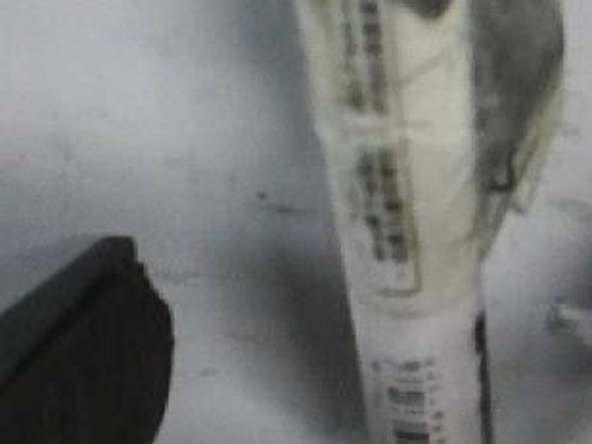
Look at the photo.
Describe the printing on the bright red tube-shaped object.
The tube-shaped object is whitish, not red; its dark printing is too blurry to read.
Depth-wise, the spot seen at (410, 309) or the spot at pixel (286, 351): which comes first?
the spot seen at (410, 309)
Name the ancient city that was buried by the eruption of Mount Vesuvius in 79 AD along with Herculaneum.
Pompeii was buried along with Herculaneum in that eruption.
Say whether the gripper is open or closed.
It looks open, though only one dark jaw is clear.
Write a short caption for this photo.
Blurry close-up of a pale, label-covered tube near a dark gripper jaw
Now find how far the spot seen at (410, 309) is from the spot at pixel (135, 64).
52mm
